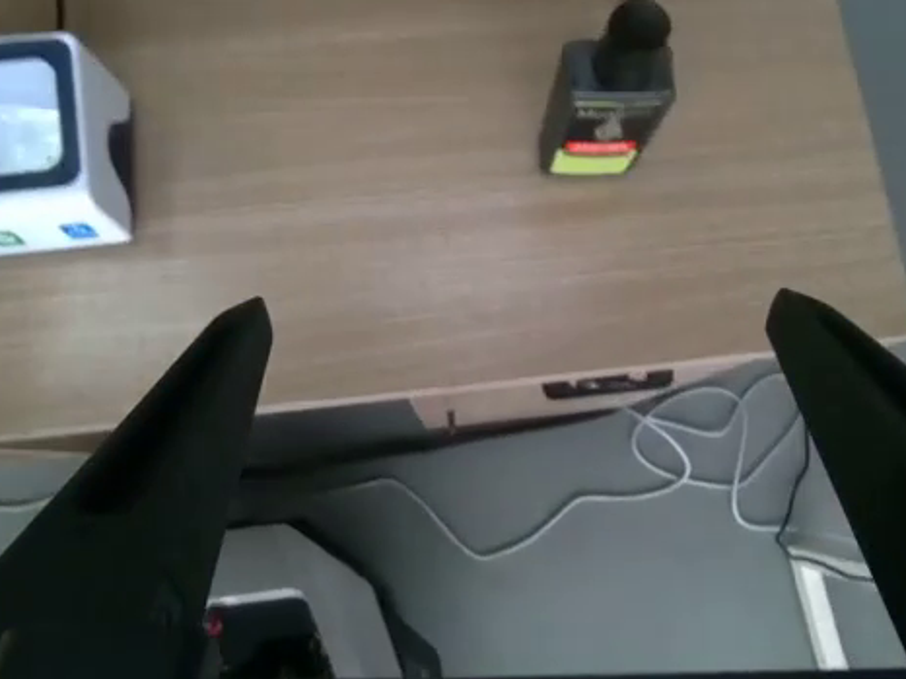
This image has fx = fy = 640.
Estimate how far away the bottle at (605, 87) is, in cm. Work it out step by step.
Actual size ≈ 6.7 cm
Endpoints: (553, 87), (673, 87)
Size in the image = 673 − 553 = 120 px
Distance = focal length × actual size / size in the image = 640 × 6.7 / 120 = 35.7 cm
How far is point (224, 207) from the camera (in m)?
0.422
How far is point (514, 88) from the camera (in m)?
0.452
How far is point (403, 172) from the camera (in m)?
0.435
